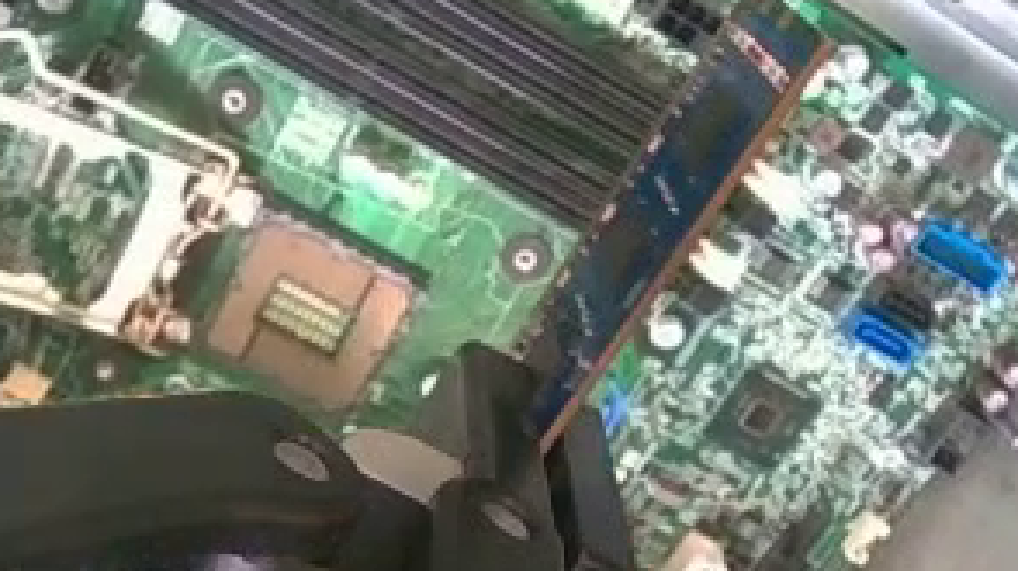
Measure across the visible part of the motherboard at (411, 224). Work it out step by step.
True size ≈ 24.1 cm
Edges: (19, 10), (908, 497)
Size in pixels = √((908 - 19)² + (497 - 10)²) = 1014 px
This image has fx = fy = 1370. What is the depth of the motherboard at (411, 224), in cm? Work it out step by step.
Depth = focal length × true size / size in pixels = 1370 × 24.1 / 1014 = 32.6 cm
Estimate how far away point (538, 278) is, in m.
0.324
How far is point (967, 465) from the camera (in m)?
0.339
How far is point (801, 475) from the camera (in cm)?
34.8
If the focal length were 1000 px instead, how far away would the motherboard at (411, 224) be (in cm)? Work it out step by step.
Depth = focal length × true size / size in pixels = 1000 × 24.1 / 1014 = 23.8 cm
